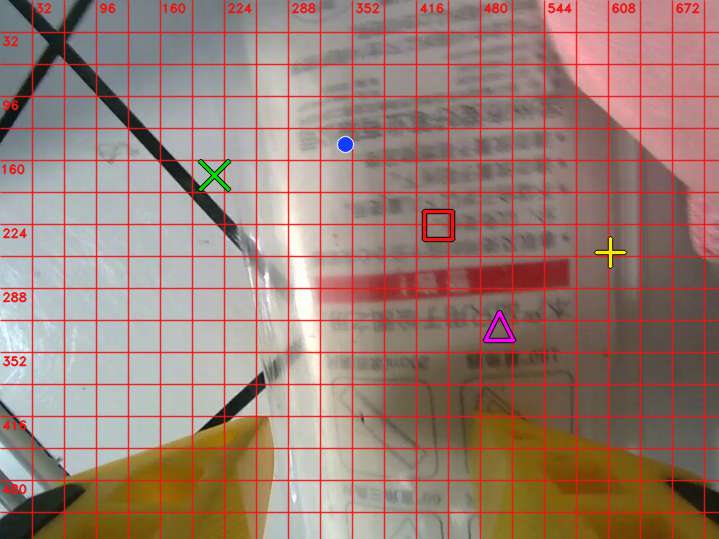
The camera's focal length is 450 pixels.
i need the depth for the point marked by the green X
11.0 centimeters
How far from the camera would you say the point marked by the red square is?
8.2 centimeters
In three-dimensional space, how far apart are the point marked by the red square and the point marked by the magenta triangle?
2.3 centimeters
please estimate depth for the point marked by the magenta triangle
8.4 centimeters
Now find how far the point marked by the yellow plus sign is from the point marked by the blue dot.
5.7 centimeters
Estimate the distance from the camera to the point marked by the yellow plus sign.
8.8 centimeters
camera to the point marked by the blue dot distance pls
8.4 centimeters
